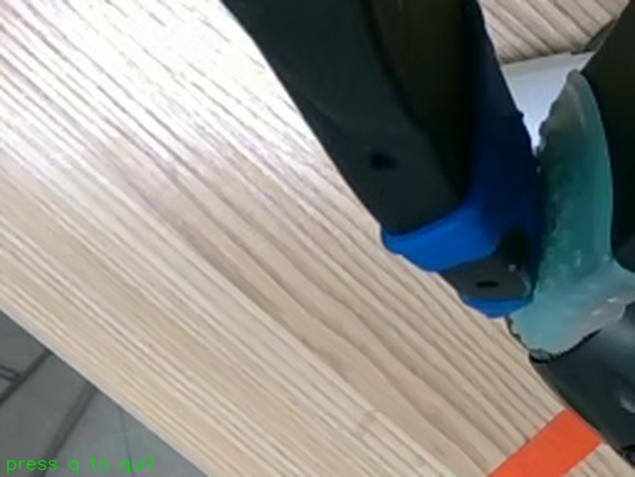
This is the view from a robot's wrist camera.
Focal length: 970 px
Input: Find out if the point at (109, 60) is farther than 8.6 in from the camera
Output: yep
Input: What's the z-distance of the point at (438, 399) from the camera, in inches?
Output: ~14.4 in
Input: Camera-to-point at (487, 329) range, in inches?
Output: ~13.8 in
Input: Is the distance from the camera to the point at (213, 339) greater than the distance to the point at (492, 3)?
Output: yep
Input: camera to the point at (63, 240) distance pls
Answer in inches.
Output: ~15.0 in
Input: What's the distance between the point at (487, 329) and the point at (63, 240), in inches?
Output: ~6.4 in
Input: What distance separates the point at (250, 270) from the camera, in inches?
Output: ~14.4 in
